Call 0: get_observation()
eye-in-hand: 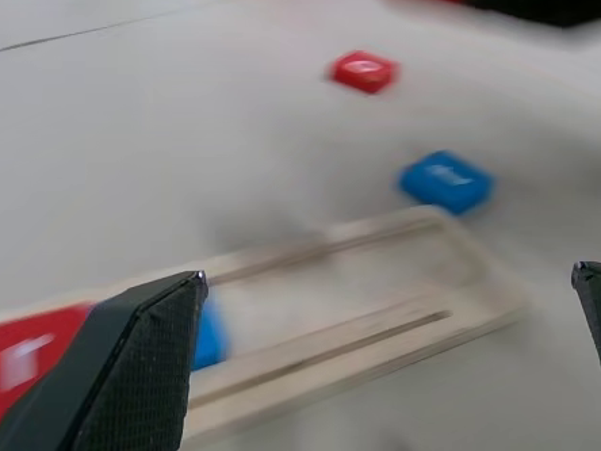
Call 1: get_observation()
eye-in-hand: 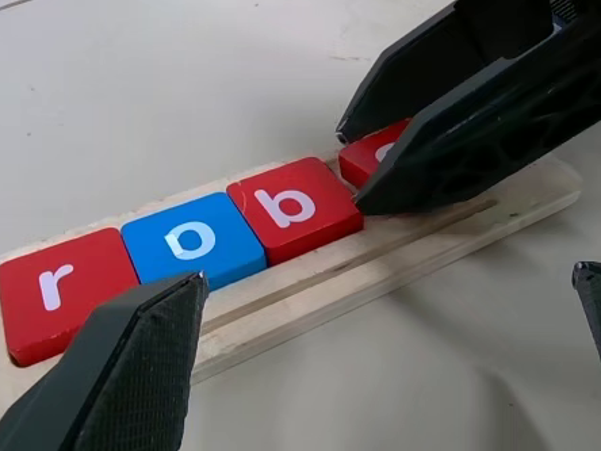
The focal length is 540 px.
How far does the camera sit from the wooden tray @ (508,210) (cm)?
15.0 centimetres
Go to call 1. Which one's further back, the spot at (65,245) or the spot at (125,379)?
the spot at (65,245)
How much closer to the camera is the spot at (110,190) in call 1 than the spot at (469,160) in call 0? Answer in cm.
7.5 centimetres
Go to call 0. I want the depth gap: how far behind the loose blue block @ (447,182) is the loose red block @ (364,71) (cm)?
8.0 centimetres
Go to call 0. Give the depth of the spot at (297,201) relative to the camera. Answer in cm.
21.6 centimetres
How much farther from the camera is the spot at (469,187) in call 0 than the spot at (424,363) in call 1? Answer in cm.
9.8 centimetres
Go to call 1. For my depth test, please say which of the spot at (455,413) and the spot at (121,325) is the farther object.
the spot at (455,413)
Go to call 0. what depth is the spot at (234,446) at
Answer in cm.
13.3 centimetres
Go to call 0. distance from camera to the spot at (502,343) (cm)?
16.3 centimetres
